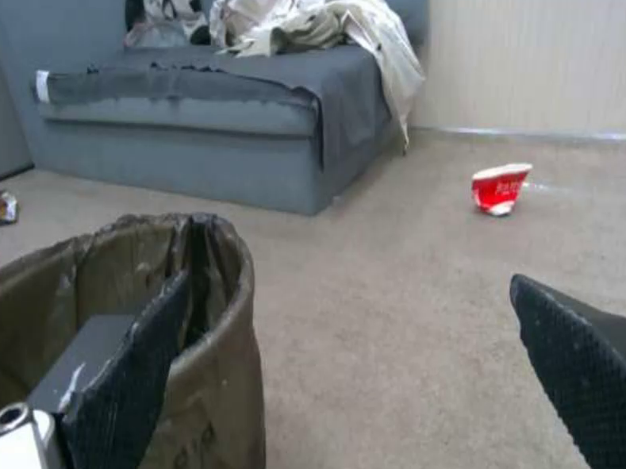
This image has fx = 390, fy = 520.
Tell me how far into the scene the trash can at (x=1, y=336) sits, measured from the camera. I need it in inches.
13.6 inches.
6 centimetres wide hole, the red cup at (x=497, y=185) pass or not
No.
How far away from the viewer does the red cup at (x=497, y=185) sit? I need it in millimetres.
932 millimetres.
